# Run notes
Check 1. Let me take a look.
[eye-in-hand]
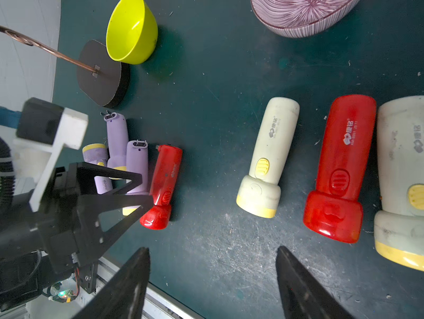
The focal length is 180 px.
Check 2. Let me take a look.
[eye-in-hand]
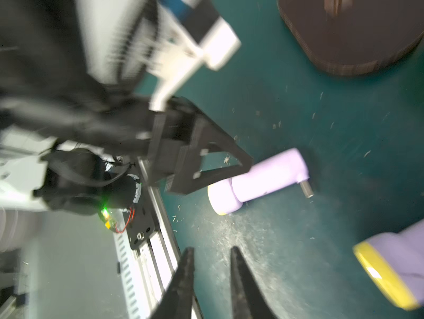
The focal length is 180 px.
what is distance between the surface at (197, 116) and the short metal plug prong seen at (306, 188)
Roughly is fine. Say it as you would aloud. sixteen centimetres
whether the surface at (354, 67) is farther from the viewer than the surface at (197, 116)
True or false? true
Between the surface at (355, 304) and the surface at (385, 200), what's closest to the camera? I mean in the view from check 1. the surface at (385, 200)
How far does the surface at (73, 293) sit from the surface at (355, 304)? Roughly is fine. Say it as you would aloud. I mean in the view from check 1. fifty-six centimetres
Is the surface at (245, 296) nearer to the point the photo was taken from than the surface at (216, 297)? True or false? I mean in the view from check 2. true
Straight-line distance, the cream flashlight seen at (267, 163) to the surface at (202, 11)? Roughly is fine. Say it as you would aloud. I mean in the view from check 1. twenty-seven centimetres
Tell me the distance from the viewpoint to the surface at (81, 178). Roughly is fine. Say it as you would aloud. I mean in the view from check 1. twenty-one centimetres
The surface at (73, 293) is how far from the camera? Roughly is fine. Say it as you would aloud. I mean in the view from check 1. forty-two centimetres
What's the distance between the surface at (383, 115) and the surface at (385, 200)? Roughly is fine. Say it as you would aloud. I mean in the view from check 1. seven centimetres
